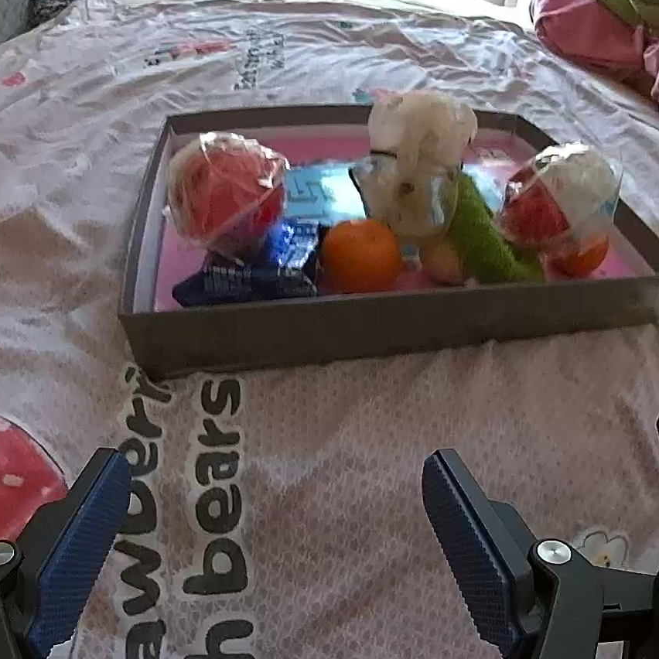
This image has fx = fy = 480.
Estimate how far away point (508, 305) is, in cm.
19.7
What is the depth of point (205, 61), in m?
0.504
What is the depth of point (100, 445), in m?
0.164
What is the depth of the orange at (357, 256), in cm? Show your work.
Physical size ≈ 3.8 cm
Edge pixels: (322, 256), (402, 256)
Size in pixels = 402 − 322 = 80 px
Depth = focal length × physical size / size in pixels = 480 × 3.8 / 80 = 22.8 cm
